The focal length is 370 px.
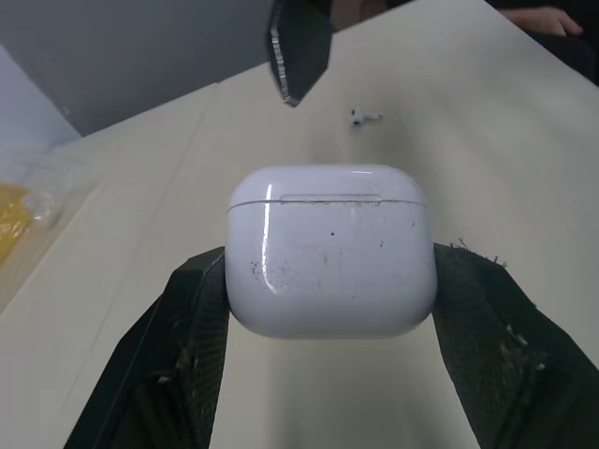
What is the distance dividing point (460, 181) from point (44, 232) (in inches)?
18.19

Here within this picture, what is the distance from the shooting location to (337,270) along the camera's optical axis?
80mm

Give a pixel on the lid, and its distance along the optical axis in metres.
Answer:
(326,182), 0.091 metres

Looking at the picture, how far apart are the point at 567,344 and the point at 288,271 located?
2.06 inches

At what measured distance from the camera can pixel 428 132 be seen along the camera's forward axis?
29.8cm

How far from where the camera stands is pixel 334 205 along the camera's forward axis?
8.7 cm

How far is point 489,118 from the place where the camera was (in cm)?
28.2

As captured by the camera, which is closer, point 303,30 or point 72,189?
point 303,30

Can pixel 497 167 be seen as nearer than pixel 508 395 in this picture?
No

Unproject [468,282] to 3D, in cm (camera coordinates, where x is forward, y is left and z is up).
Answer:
(7.7, -3.5, -1.2)

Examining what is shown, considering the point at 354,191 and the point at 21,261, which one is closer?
the point at 354,191

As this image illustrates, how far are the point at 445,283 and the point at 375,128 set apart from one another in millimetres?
262

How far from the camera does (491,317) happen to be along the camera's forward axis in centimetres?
6.6

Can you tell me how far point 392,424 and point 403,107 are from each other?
27.5 centimetres

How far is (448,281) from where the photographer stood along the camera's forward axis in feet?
0.282

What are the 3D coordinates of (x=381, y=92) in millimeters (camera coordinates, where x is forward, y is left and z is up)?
(367, -81, 133)

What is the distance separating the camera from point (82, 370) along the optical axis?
0.838 feet

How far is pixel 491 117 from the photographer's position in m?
0.281
